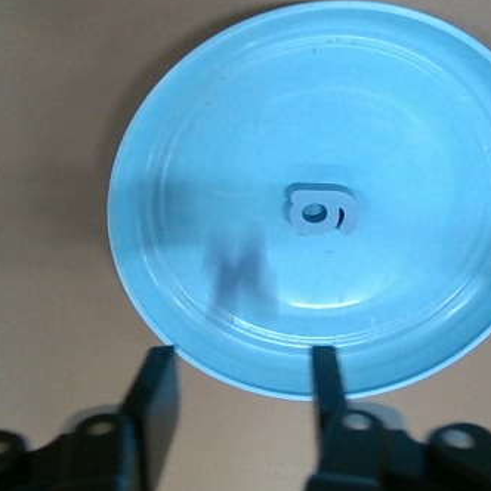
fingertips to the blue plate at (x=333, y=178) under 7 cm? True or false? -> False
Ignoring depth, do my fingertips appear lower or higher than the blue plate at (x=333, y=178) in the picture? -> Lower
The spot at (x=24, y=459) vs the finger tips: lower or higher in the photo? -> Lower
